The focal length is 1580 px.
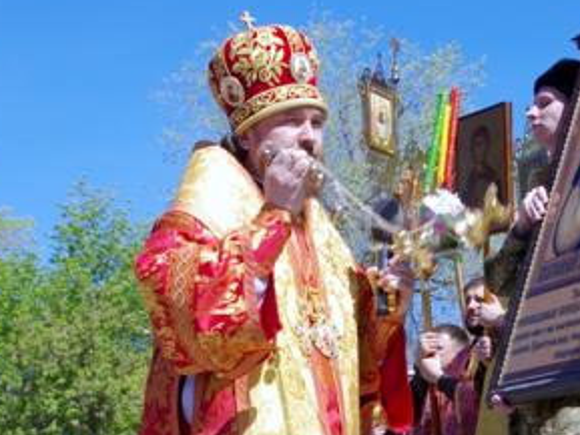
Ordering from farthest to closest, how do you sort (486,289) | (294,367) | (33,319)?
(33,319) → (486,289) → (294,367)

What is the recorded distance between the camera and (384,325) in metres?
4.79

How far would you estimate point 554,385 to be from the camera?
5186mm

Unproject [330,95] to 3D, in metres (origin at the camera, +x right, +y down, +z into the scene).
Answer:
(0.83, -2.52, 32.64)

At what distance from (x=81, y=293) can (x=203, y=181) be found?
1388 inches

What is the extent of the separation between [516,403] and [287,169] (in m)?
1.77

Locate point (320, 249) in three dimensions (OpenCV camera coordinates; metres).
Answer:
(0.09, 0.10, 4.72)

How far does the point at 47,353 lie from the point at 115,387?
2080mm

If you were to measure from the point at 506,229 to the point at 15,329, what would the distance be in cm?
3157

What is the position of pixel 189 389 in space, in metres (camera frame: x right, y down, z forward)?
(-0.27, 0.47, 4.34)

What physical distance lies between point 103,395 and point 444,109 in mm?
27495

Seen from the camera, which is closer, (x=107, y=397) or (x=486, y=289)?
(x=486, y=289)

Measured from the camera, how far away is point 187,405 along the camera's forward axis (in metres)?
4.34

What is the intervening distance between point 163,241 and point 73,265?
1457 inches

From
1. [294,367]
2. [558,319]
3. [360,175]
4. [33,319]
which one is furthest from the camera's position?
[33,319]

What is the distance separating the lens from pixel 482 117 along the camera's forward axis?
7.63 meters

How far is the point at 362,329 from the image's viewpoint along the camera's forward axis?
15.9ft

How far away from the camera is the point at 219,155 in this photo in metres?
4.54

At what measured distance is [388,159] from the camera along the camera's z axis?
603 centimetres

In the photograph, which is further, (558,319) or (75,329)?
(75,329)

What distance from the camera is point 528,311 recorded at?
572 centimetres

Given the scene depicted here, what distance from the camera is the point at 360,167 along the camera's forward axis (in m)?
30.0
